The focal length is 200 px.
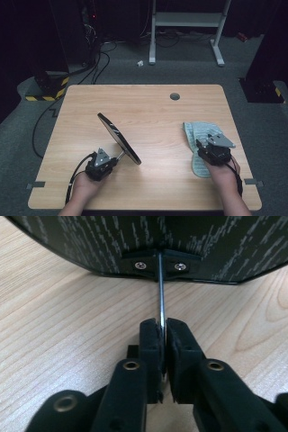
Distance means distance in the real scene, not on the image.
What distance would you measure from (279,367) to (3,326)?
0.166 metres

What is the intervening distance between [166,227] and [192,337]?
4.6 centimetres

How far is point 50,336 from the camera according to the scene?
0.119 metres

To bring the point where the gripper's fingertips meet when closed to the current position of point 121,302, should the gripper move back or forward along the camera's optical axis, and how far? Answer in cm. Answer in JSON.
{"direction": "forward", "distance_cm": 1.9}

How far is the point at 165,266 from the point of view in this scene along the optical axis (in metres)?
0.099

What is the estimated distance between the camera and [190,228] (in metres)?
0.074

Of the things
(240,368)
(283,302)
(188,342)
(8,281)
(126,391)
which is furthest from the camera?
(8,281)

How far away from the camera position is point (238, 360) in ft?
0.347

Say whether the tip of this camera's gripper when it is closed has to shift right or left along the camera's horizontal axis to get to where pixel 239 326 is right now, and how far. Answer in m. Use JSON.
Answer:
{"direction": "right", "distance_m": 0.048}

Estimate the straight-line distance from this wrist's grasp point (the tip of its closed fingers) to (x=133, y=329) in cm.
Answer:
1.8

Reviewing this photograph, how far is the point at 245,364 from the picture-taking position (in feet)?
0.342

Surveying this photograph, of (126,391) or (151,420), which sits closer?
(126,391)

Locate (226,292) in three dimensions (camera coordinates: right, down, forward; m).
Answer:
(0.055, -0.021, 0.131)

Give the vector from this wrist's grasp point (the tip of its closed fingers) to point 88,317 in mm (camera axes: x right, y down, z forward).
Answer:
(-45, -10, 13)

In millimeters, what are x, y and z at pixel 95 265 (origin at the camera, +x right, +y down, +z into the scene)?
(-28, -34, 113)

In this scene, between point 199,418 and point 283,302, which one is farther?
point 283,302

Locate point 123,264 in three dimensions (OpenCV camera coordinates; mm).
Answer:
(-11, -31, 102)

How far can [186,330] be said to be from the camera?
88 millimetres

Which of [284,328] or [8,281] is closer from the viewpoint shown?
[284,328]

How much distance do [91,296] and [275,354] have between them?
0.118 meters

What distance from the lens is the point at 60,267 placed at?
0.497 feet

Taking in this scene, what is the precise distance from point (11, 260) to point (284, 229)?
0.185m

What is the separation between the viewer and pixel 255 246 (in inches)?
3.20

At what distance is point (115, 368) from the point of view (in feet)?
0.225

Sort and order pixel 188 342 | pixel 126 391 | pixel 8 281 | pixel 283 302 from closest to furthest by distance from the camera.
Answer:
pixel 126 391 → pixel 188 342 → pixel 283 302 → pixel 8 281

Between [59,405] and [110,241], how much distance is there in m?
0.069
